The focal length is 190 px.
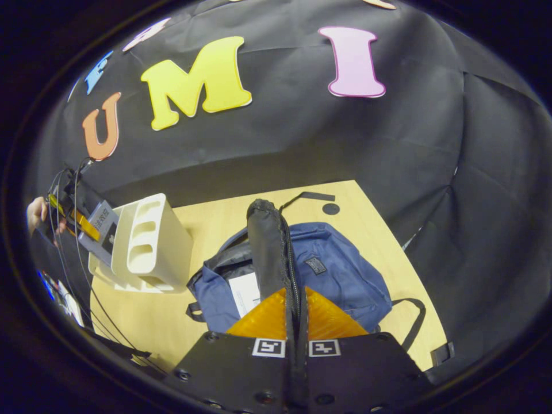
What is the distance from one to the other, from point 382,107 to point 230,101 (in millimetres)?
462

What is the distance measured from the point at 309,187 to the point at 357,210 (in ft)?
0.702

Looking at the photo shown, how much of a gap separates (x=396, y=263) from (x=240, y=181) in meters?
0.588

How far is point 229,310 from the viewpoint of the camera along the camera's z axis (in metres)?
0.347

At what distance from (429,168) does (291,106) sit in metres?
0.574

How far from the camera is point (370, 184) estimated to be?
2.197ft

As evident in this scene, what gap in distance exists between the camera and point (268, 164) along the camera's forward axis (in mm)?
629

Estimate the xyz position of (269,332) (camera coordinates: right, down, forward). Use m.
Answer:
(-0.005, 0.073, 0.078)

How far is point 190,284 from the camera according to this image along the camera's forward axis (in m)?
0.407

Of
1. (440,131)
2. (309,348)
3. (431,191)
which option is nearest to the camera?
(309,348)

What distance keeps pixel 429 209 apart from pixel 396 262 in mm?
491

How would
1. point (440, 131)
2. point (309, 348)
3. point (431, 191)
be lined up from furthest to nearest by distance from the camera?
point (431, 191) → point (440, 131) → point (309, 348)

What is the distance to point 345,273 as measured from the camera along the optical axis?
366 mm

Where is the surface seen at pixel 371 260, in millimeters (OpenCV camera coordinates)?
(245, 152, 428)

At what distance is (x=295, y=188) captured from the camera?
720 mm

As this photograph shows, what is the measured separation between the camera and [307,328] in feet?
0.264

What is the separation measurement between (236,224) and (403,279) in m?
0.533

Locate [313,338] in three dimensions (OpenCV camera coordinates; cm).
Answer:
(1.7, 7.3, 7.0)

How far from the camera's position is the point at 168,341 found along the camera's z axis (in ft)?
0.989

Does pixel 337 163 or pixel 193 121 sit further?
pixel 337 163

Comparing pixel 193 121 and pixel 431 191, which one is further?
pixel 431 191

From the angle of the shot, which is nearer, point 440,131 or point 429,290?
point 440,131

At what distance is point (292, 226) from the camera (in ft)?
1.699
